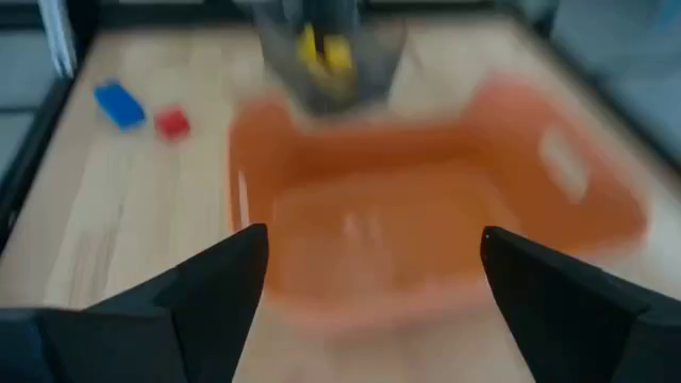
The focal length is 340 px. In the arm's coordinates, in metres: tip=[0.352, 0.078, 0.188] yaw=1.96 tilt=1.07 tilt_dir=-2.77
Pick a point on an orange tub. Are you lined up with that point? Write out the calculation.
Orange tub: at (375, 195)
Going straight down, the gripper lands at: (344, 382)
Gap right in the picture ≈ 0.031 m
Gap up in the picture ≈ 0.173 m
Picture right, in the arm's axes = (cos(yaw), sin(yaw)) = (cos(1.96), sin(1.96)) = (-0.379, 0.925)
Picture up, in the arm's axes = (-sin(yaw), cos(yaw)) = (-0.925, -0.379)
Move = gap right * picture right + gap up * picture up = 0.031 * (-0.379, 0.925) + 0.173 * (-0.925, -0.379) = (-0.172, -0.037) m
Target = tip + move = (0.352, 0.078) + (-0.172, -0.037) = (0.180, 0.041) m
Length of the move = sqrt((-0.172)^2 + (-0.037)^2) = 0.176 m
Lined up (within 0.02 m)? 0.176 >= 0.02, so no
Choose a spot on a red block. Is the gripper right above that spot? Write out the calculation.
Red block: at (171, 118)
Going straight down, the gripper lands at: (344, 382)
Gap right in the picture ≈ -0.205 m
Gap up in the picture ≈ 0.266 m
Picture right, in the arm's axes = (cos(yaw), sin(yaw)) = (cos(1.96), sin(1.96)) = (-0.379, 0.925)
Picture up, in the arm's axes = (-sin(yaw), cos(yaw)) = (-0.925, -0.379)
Move = gap right * picture right + gap up * picture up = -0.205 * (-0.379, 0.925) + 0.266 * (-0.925, -0.379) = (-0.168, -0.290) m
Target = tip + move = (0.352, 0.078) + (-0.168, -0.290) = (0.184, -0.212) m
Length of the move = sqrt((-0.168)^2 + (-0.290)^2) = 0.335 m
Lined up (within 0.02 m)? 0.335 >= 0.02, so no
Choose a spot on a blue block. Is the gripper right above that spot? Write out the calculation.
Blue block: at (114, 99)
Going straight down, the gripper lands at: (344, 382)
Gap right in the picture ≈ -0.279 m
Gap up in the picture ≈ 0.287 m
Picture right, in the arm's axes = (cos(yaw), sin(yaw)) = (cos(1.96), sin(1.96)) = (-0.379, 0.925)
Picture up, in the arm's axes = (-sin(yaw), cos(yaw)) = (-0.925, -0.379)
Move = gap right * picture right + gap up * picture up = -0.279 * (-0.379, 0.925) + 0.287 * (-0.925, -0.379) = (-0.160, -0.367) m
Target = tip + move = (0.352, 0.078) + (-0.160, -0.367) = (0.192, -0.289) m
Length of the move = sqrt((-0.160)^2 + (-0.367)^2) = 0.400 m
Lined up (within 0.02 m)? 0.400 >= 0.02, so no
